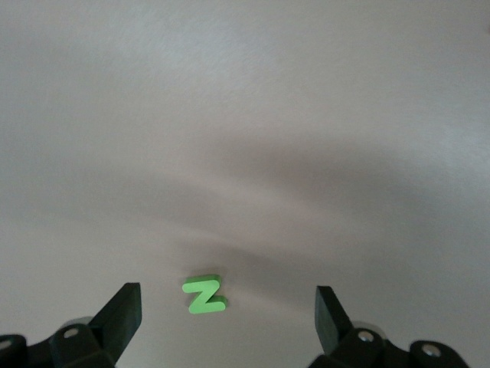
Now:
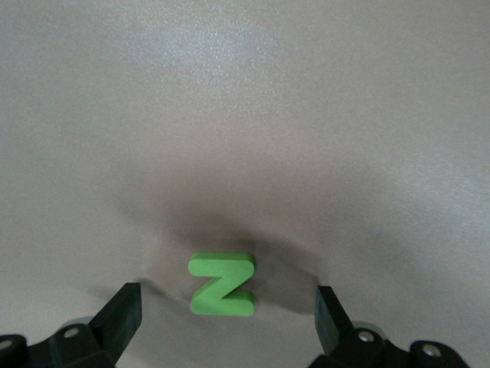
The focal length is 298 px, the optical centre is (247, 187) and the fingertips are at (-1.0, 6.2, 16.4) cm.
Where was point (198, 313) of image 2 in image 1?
[195, 313]
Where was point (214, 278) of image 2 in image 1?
[199, 292]
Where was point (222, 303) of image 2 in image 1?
[206, 305]
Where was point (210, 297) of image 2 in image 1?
[199, 303]
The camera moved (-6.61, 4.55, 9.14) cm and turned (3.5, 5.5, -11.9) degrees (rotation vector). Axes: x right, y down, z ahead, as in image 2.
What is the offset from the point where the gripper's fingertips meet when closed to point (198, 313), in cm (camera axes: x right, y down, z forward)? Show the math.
Same point in image 1: (195, 313)
Lens distortion: small
Without the rotation = (195, 313) rotated by (-3.5, -5.5, 11.9) degrees = (135, 321)
Parallax in x = 135 - 198 = -63 px
Pixels from centre = 135 - 247 = -112 px
Depth = (focal length * move right - pixels from centre * move ahead) / parallax = (298 * (-6.61) - (-112) * 9.14) / (-63) = (-1969.78 - (-1023.68)) / (-63) = -946.1 / (-63) = 15.0 cm
Right of the camera = (x - centre x) * depth / focal length = (198 - 247) * 15.0 / 298 = -2.5 cm
Down from the camera = (y - centre y) * depth / focal length = (313 - 187) * 15.0 / 298 = 6.3 cm
Offset = (right, down, depth) - fingertips = (-2.5, 6.3, 15.0) - (-1.0, 6.2, 16.4) = (-1.5, 0.1, -1.4) cm
Would the fingertips close on that exact spot? yes
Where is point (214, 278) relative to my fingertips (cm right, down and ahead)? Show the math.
Same point in image 1: (199, 292)
Lens distortion: small
Without the rotation = (199, 292) rotated by (-3.5, -5.5, 11.9) degrees = (144, 300)
Parallax in x = 144 - 214 = -70 px
Pixels from centre = 144 - 247 = -103 px
Depth = (focal length * move right - pixels from centre * move ahead) / parallax = (298 * (-6.61) - (-103) * 9.14) / (-70) = (-1969.78 - (-941.42)) / (-70) = -1028.36 / (-70) = 14.7 cm
Right of the camera = (x - centre x) * depth / focal length = (214 - 247) * 14.7 / 298 = -1.6 cm
Down from the camera = (y - centre y) * depth / focal length = (278 - 187) * 14.7 / 298 = 4.5 cm
Offset = (right, down, depth) - fingertips = (-1.6, 4.5, 14.7) - (-1.0, 6.2, 16.4) = (-0.6, -1.7, -1.7) cm
Would the fingertips close on that exact spot? no
